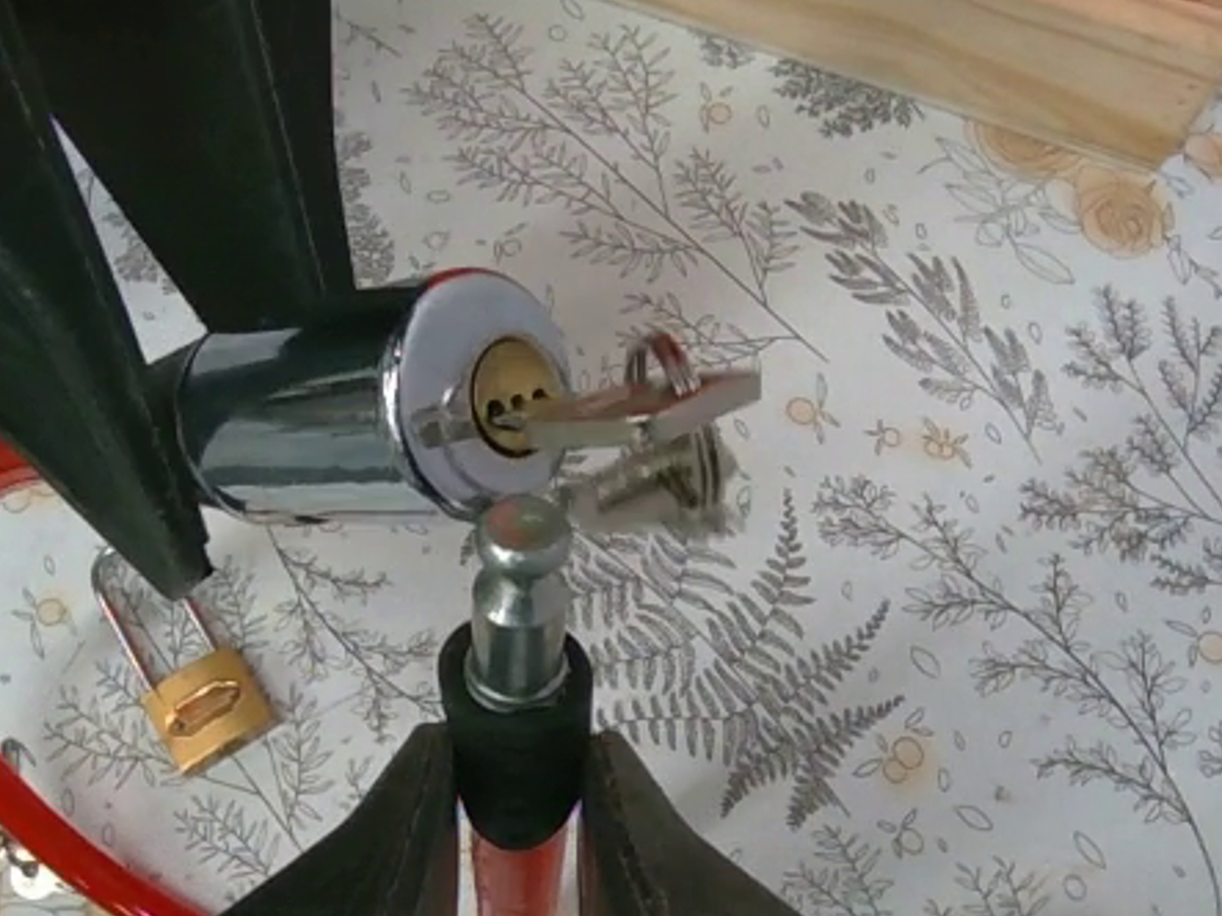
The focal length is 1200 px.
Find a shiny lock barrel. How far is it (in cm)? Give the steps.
Location: (332, 412)
Opposite edges: (351, 301), (400, 516)
Size in the image = √((400 - 351)² + (516 - 301)²) = 221 px
Actual size ≈ 2.1 cm
Distance from the camera = focal length · actual size / size in the image = 1200 · 2.1 / 221 = 11.4 cm
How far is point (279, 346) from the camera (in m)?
0.123
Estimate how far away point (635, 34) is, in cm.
39.7
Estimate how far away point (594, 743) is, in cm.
13.6
